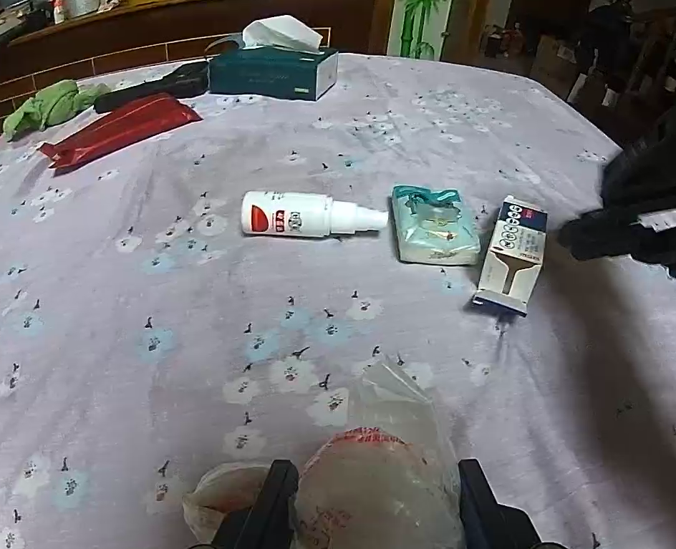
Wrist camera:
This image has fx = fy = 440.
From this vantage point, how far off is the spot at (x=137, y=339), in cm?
24 cm.
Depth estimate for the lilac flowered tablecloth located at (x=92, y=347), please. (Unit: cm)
23 cm.
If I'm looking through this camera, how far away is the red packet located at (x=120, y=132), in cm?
42 cm.
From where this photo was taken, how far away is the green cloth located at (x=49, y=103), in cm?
46 cm.
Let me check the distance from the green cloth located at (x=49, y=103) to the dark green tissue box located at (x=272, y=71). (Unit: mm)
300 mm.
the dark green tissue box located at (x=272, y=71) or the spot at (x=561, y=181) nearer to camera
The spot at (x=561, y=181).
